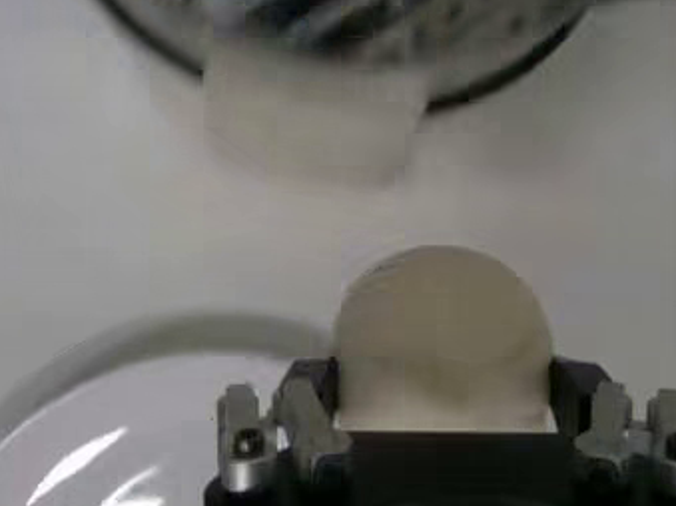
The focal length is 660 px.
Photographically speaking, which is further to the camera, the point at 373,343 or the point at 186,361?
the point at 186,361

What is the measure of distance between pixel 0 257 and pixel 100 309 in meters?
0.067

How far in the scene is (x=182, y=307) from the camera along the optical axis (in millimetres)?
430

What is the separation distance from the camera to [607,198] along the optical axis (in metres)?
0.484

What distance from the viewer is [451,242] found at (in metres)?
0.459

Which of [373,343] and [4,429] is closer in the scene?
[373,343]

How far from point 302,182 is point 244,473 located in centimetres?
31.6

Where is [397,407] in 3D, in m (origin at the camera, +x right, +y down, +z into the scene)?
(0.020, 0.050, 0.214)

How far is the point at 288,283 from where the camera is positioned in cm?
43.9

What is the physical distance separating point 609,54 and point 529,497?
45.2 centimetres

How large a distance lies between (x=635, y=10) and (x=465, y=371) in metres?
0.428

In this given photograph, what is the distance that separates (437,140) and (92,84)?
23.6 centimetres

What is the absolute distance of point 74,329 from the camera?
1.387ft

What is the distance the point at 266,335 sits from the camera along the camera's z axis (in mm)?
432

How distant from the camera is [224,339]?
1.409ft

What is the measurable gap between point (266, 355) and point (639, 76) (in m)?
0.362

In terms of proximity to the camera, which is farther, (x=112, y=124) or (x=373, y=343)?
(x=112, y=124)

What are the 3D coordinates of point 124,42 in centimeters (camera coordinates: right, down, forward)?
(-14.1, -14.1, 45.1)

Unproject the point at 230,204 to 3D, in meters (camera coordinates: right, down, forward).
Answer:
(-0.069, -0.033, 0.442)

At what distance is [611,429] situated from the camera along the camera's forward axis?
0.159 m

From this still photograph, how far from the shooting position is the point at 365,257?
44.8 centimetres
